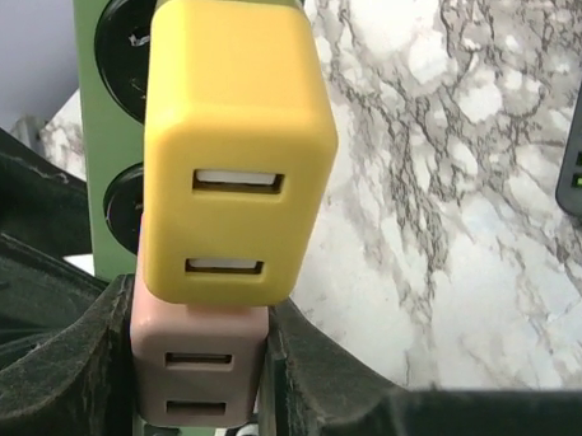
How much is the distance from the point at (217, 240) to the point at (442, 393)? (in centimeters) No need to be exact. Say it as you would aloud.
Five centimetres
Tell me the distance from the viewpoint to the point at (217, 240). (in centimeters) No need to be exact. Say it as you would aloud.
Eight centimetres
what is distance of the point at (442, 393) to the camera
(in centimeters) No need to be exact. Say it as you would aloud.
Four centimetres
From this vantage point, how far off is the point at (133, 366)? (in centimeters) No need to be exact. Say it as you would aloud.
Eight centimetres
